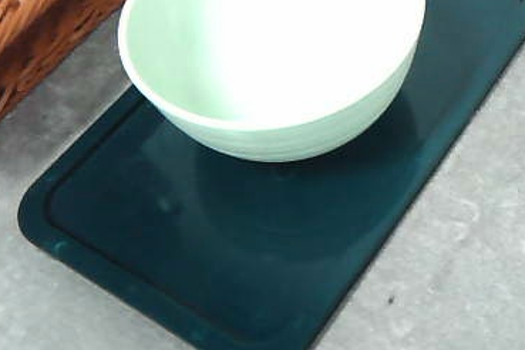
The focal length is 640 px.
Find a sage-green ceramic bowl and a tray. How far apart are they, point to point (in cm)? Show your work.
Sage-green ceramic bowl: at (269, 32), depth ~ 33.3 cm
Tray: at (238, 253), depth ~ 29.2 cm
Difference across the image ~ 11.5 cm
Depth difference = 33.3 - 29.2 = 4.1 cm
Distance = sqrt(difference across the image**2 + depth difference**2) = sqrt(11.5**2 + 4.1**2) = 12.2 cm
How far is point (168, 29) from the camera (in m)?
0.303
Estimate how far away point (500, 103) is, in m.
0.324
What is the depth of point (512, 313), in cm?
27.2
